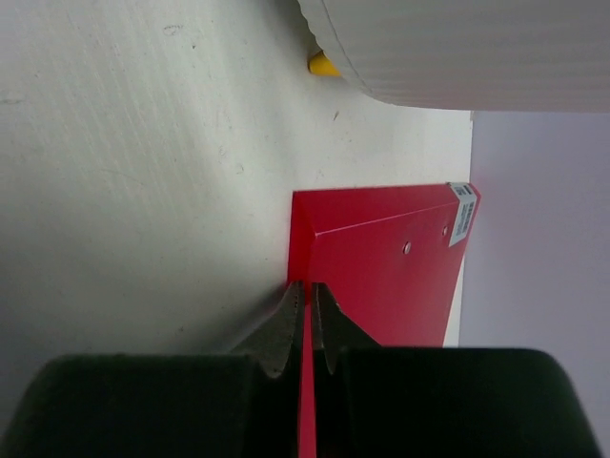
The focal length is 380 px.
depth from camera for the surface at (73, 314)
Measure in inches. 3.2 in.
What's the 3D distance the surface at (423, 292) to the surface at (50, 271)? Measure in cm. 27.6 cm.
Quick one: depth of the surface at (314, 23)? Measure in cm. 11.2 cm.
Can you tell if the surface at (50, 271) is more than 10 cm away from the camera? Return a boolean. False
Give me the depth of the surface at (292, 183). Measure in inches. 5.6 in.
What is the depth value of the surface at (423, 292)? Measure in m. 0.307 m.
